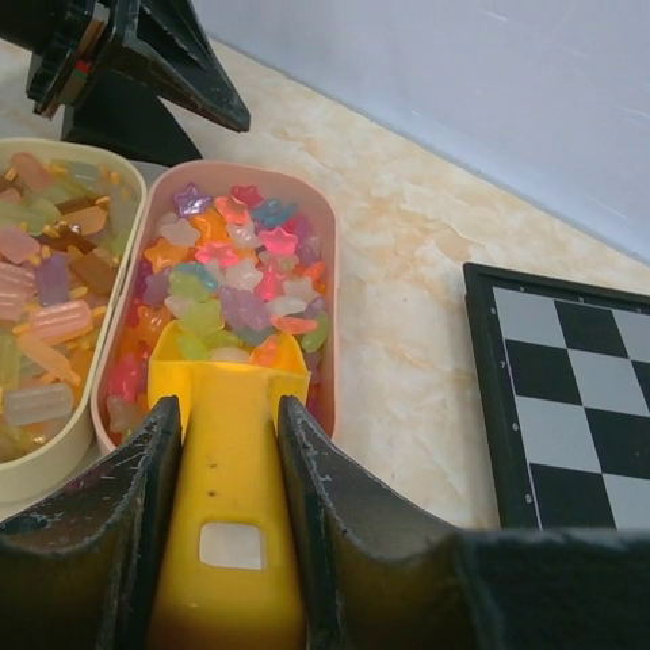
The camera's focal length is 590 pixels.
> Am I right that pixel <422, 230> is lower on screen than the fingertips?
No.
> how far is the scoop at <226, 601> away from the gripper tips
Close to 7.0cm.
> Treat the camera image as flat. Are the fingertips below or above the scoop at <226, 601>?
The fingertips appear above the scoop at <226, 601> in the camera image.
